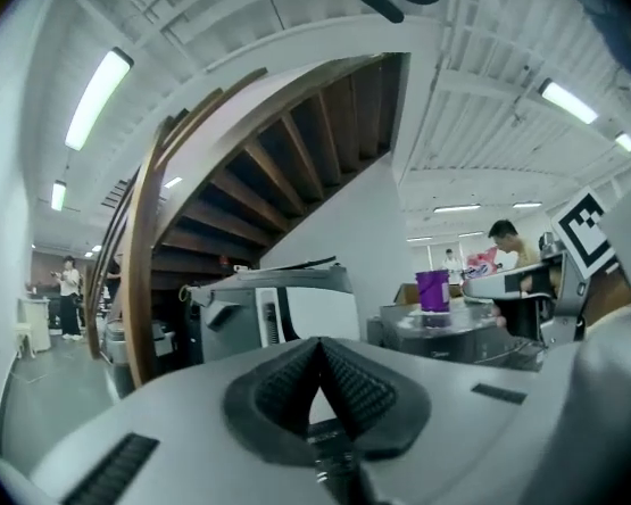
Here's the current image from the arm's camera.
Find a wooden staircase. Give the pixel, then the depth in m. Write "N/A" for anything that's not in the picture. -> (235, 176), 1.1 metres
